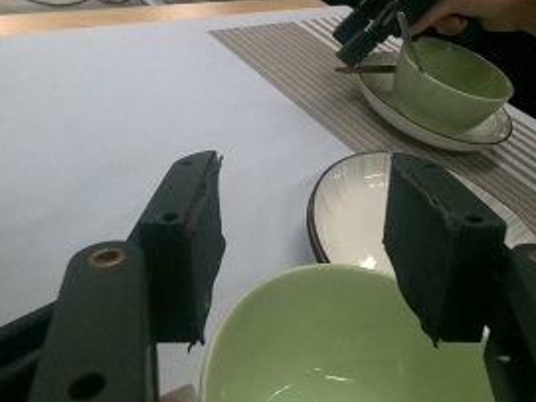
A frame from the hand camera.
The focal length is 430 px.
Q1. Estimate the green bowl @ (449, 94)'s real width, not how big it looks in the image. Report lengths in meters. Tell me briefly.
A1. The breadth of the green bowl @ (449, 94) is about 0.106 meters.

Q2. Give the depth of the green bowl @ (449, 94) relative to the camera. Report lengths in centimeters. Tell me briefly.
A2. The green bowl @ (449, 94) has a depth from the camera of 39.9 centimeters.

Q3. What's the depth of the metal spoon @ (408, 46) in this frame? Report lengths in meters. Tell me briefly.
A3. The range from the camera to the metal spoon @ (408, 46) is 0.425 meters.

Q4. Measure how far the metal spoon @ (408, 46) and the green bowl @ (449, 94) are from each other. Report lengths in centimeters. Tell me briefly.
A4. The green bowl @ (449, 94) lies at a distance from the metal spoon @ (408, 46) of about 6.7 centimeters.

